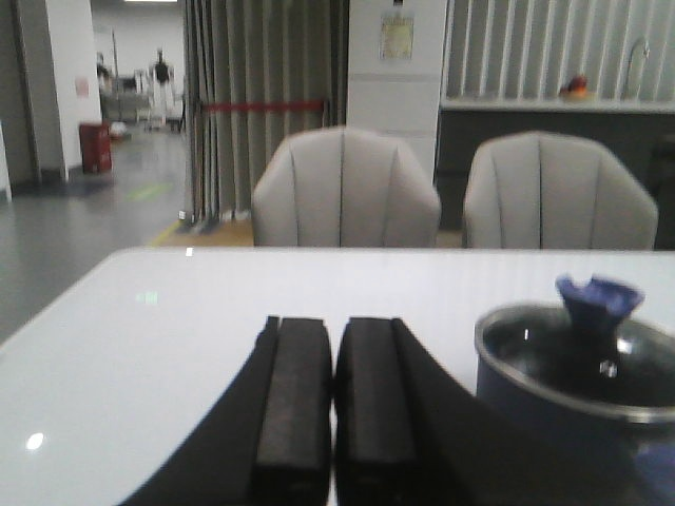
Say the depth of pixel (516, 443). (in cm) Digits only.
6.8
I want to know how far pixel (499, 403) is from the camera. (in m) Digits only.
0.382
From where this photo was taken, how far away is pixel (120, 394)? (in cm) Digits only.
48.9
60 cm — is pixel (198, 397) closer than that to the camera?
Yes.
